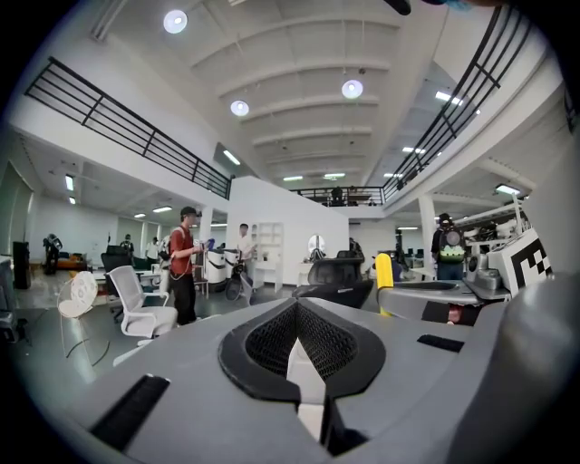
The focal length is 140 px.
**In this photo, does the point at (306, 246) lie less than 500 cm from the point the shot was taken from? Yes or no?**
yes

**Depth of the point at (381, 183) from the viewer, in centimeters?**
776.2 cm, roughly.

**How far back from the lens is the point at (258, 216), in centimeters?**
It's roughly 409.7 cm from the lens.

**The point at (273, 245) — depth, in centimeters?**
The camera is 387.2 cm from the point at (273, 245).

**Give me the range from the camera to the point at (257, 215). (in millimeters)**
Close to 4109 mm.

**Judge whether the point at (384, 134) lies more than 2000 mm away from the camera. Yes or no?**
yes

